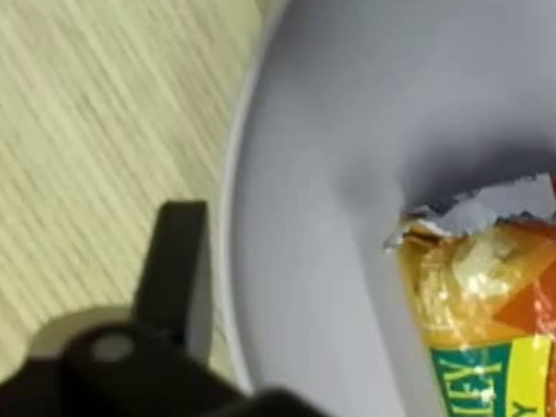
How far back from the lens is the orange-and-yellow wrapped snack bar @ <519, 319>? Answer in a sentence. It's about 198 mm away.
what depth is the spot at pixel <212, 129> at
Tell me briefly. Roughly 219 mm from the viewpoint.
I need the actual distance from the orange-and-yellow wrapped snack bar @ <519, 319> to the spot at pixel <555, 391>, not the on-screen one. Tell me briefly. Around 18 mm, point to point.
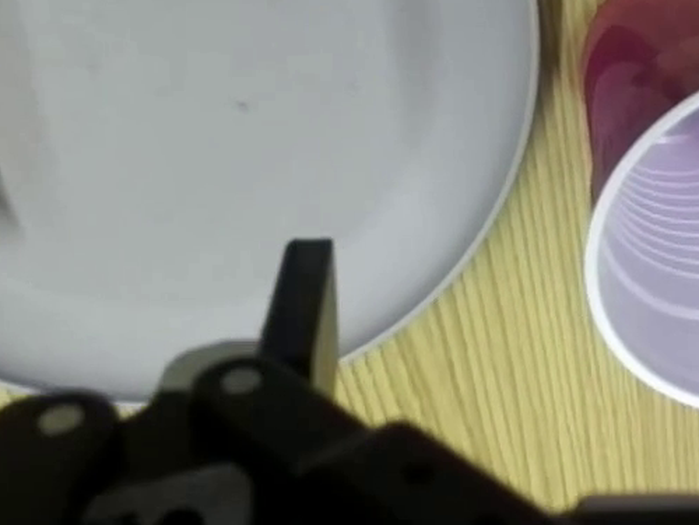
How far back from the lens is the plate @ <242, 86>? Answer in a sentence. It's about 327 mm away.
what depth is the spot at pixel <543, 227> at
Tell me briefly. Roughly 352 mm from the viewpoint.
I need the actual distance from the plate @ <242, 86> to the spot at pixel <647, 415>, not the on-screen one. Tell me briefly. Around 200 mm, point to point.
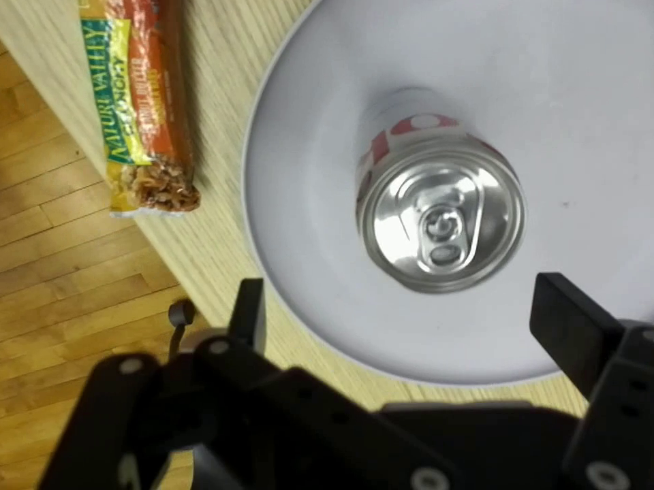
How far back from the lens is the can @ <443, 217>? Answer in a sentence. It's about 165 mm away.
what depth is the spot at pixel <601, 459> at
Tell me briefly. Roughly 76 mm from the viewpoint.
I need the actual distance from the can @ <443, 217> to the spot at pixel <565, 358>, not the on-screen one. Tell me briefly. Around 55 mm, point to point.
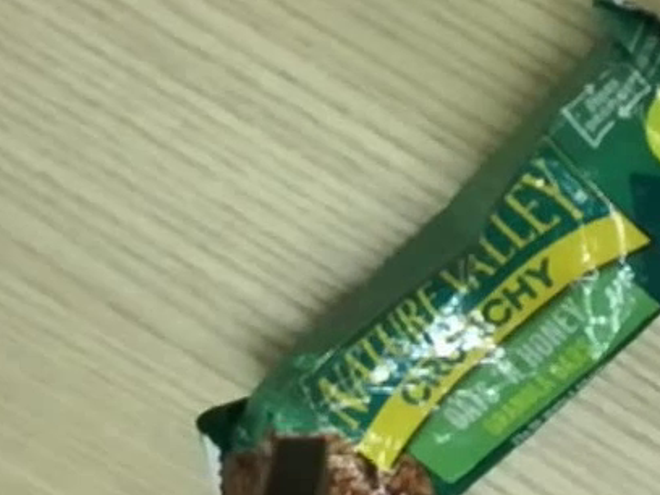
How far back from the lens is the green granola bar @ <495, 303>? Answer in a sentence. It's about 211 mm away.
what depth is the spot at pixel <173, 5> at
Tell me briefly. Roughly 231 mm from the viewpoint.
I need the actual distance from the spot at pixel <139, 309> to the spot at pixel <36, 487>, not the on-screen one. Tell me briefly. Around 52 mm, point to point.
